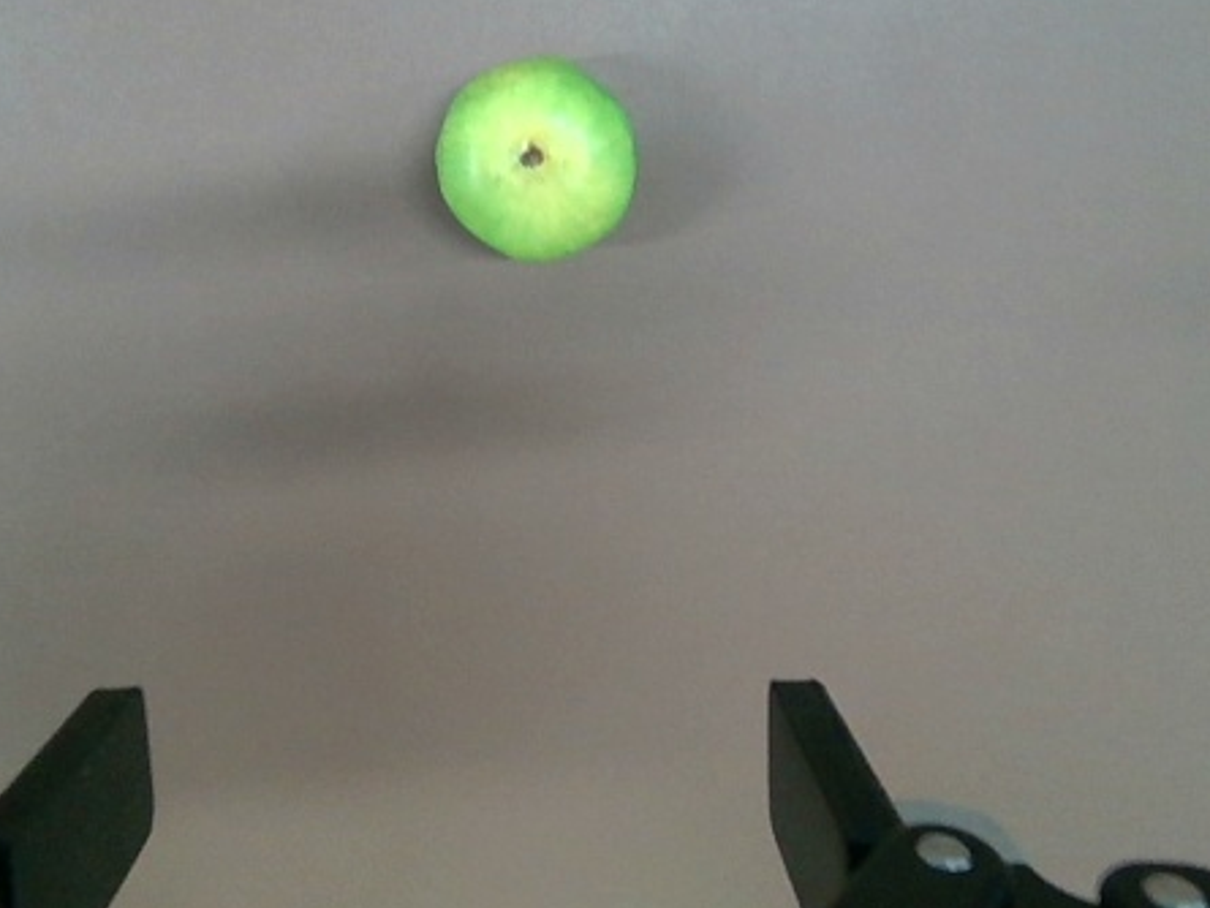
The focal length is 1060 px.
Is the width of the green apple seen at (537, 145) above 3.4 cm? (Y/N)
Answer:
Y
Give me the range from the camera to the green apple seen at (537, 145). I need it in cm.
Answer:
39.1 cm
